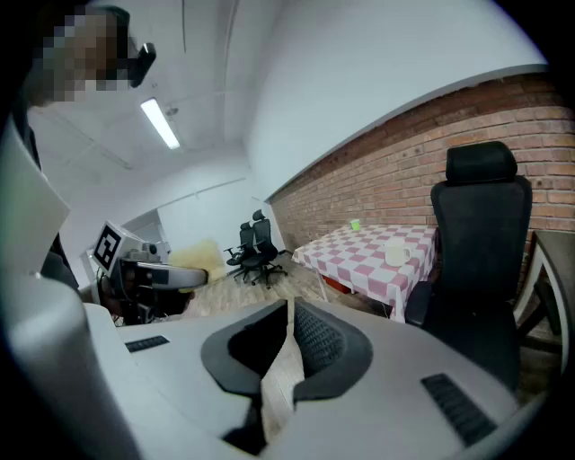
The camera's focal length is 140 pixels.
straight-line distance the spot at (259, 156) to the spot at (178, 178) (feet): 6.7
Distance (the spot at (381, 231), the spot at (226, 240)) (feet): 10.5
the spot at (259, 156) observed depth (feet): 8.0
the spot at (409, 170) ↔ the spot at (182, 234) distance (feet): 13.0
depth at the spot at (226, 240) (feet): 10.4
